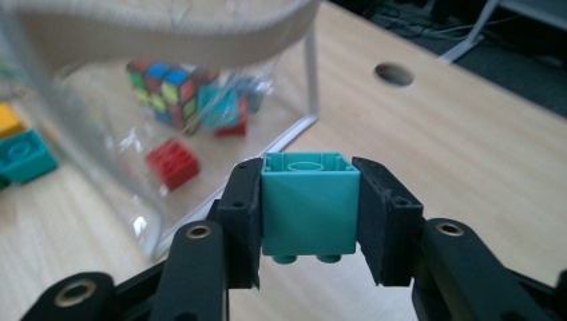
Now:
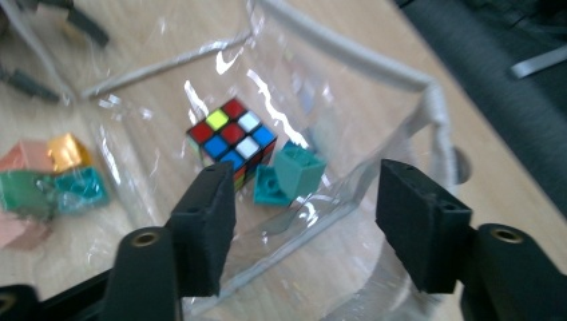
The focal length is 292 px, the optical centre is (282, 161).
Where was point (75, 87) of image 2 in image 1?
[11, 87]
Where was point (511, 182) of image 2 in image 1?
[452, 75]
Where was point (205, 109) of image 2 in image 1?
hidden
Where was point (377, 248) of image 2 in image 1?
[351, 145]
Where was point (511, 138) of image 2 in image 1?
hidden
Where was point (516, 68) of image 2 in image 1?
[442, 59]
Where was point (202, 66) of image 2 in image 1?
hidden
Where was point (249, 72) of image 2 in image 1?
hidden
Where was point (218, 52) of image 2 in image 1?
hidden
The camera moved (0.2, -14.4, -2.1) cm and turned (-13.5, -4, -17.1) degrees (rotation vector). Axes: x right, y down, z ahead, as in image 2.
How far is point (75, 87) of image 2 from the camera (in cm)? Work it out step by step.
Same point in image 1: (11, 87)
Lens distortion: small
Corrected for the turn = (11, 87) rotated by (13.5, 4, 17.1) degrees = (61, -66)
Parallax in y = -66 - 87 = -153 px
Pixels from centre = -66 - 161 = -227 px
Depth = (focal length · move down - pixels from centre · move ahead) / parallax = (292 · (-14.4) - (-227) · (-2.1)) / (-153) = (-4204.8 - 476.7) / (-153) = -4681.5 / (-153) = 30.6 cm
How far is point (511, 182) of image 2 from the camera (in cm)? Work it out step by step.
Same point in image 1: (452, 75)
Lens distortion: small
Corrected for the turn = (452, 75) rotated by (13.5, 4, 17.1) degrees = (528, 55)
Parallax in y = 55 - 182 = -127 px
Pixels from centre = 55 - 161 = -106 px
Depth = (focal length · move down - pixels from centre · move ahead) / parallax = (292 · (-14.4) - (-106) · (-2.1)) / (-127) = (-4204.8 - 222.6) / (-127) = -4427.4 / (-127) = 34.9 cm
